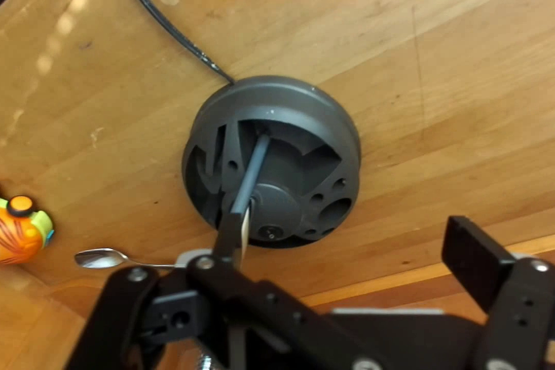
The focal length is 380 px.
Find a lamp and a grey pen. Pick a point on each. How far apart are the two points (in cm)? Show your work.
Lamp: pixel (280, 205), depth: about 30.8 cm
Grey pen: pixel (253, 172), depth: about 29.0 cm
Offset across the image: about 3.4 cm
Depth offset = 30.8 - 29.0 = 1.8 cm
Straight-line distance = sqrt(offset across the image^2 + depth offset^2) = sqrt(3.4^2 + 1.8^2) = 3.8 cm
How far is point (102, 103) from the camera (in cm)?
37.2
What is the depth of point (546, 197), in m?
0.380
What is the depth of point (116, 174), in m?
0.432
